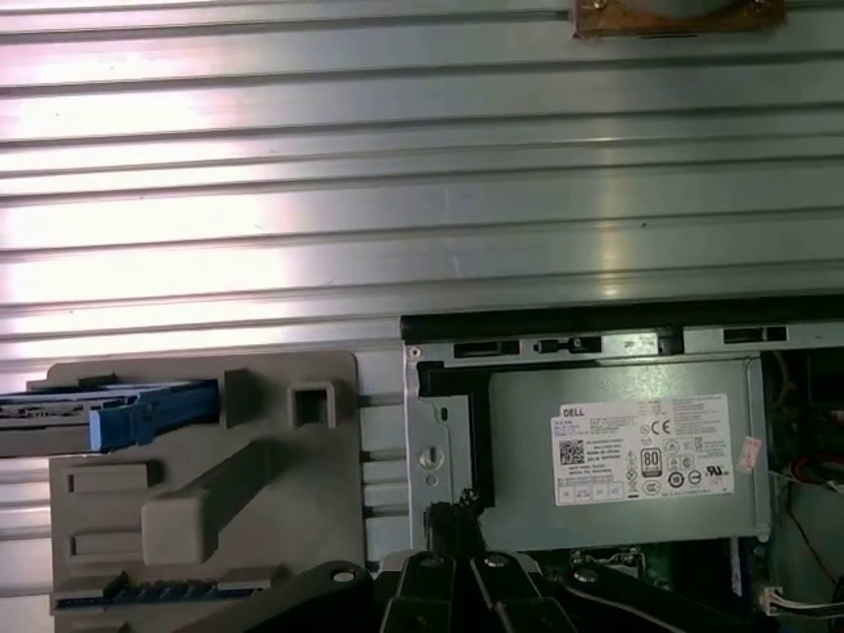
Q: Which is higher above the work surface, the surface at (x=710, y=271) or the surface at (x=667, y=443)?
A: surface at (x=667, y=443)
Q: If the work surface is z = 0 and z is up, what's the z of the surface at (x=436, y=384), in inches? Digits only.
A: 6.6
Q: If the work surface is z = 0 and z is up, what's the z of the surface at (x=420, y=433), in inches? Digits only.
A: 6.7
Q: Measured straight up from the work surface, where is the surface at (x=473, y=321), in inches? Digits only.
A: 6.7
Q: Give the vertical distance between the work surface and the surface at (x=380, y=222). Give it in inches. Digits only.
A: 0.0
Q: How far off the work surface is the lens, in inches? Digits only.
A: 14.8
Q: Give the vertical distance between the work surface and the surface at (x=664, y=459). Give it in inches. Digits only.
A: 6.2
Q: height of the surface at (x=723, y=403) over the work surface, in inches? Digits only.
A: 6.2
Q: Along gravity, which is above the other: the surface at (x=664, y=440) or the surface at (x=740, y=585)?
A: surface at (x=664, y=440)
